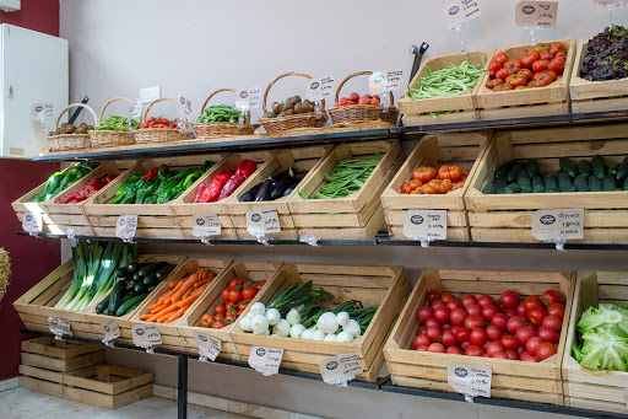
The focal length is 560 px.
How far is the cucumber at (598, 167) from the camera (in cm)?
252.1
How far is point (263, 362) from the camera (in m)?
2.877
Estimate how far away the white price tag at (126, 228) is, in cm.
351.6
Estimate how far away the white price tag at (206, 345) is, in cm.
309.2
